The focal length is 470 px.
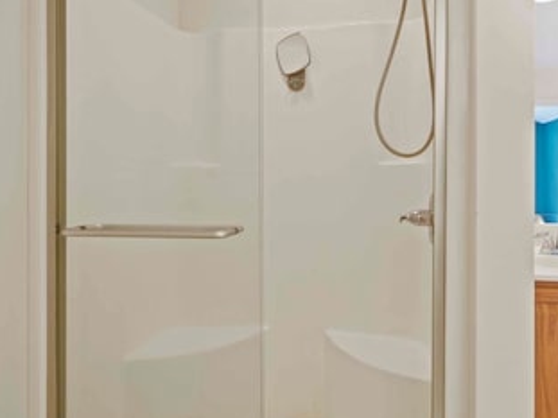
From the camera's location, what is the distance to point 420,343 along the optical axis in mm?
1692

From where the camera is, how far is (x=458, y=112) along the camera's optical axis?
1.15 meters

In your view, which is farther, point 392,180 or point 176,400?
point 392,180

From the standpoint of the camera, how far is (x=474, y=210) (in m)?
1.13

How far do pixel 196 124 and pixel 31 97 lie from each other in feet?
1.63

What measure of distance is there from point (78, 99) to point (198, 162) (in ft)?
1.44

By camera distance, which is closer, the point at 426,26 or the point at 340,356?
the point at 426,26

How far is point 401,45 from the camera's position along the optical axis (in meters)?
1.80

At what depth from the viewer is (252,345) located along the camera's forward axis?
4.61 feet

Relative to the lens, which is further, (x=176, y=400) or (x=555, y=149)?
(x=555, y=149)

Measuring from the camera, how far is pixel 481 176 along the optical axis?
1.11 metres

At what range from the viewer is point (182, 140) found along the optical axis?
56.0 inches

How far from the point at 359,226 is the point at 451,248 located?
2.85 ft

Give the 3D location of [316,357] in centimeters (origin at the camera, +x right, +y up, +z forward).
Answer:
(17, -61, 194)

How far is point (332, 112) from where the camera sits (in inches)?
80.0

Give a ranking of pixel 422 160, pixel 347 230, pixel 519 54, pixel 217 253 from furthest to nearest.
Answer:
pixel 347 230, pixel 422 160, pixel 217 253, pixel 519 54

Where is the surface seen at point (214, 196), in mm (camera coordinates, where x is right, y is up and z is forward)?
(-177, 40, 1406)

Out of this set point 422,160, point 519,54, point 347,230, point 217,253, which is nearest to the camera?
point 519,54

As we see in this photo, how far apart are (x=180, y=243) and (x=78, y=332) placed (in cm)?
42

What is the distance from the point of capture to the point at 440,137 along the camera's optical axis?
1.17 meters

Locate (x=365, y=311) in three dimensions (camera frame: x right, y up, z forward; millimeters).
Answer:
(382, -435, 1998)

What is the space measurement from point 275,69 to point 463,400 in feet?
4.71

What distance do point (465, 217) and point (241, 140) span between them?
25.9 inches
